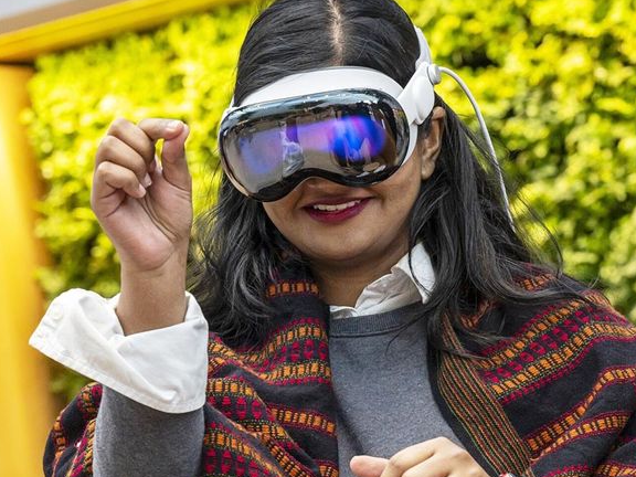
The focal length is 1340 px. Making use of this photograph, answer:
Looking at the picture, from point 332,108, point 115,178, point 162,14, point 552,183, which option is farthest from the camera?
point 162,14

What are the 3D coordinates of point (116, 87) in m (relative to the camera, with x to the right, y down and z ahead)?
(-0.86, -0.64, 5.75)

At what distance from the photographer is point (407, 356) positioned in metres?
2.46

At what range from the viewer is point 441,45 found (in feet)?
15.5

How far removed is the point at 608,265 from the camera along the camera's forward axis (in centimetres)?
432

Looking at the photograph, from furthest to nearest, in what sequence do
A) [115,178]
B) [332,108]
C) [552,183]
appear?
[552,183] > [332,108] > [115,178]

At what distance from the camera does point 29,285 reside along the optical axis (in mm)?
6020

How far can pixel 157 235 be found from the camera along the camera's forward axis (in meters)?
1.97

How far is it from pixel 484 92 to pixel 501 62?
0.13 meters

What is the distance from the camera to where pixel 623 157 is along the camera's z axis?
430 centimetres

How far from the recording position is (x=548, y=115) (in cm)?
448

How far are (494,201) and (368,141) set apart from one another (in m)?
0.49

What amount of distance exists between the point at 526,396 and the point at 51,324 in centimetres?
86

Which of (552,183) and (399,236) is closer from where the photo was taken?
(399,236)

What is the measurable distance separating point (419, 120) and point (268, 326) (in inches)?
18.5

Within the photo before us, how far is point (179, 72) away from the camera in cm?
554

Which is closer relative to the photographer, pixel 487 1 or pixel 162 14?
pixel 487 1

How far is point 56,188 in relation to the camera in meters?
5.96

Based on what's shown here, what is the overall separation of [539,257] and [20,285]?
372cm

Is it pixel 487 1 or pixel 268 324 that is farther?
pixel 487 1

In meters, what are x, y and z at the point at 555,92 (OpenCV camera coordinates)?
(0.80, -0.49, 4.47)

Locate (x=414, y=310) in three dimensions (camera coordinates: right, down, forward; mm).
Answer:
(180, 135, 2495)

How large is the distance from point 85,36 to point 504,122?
216cm
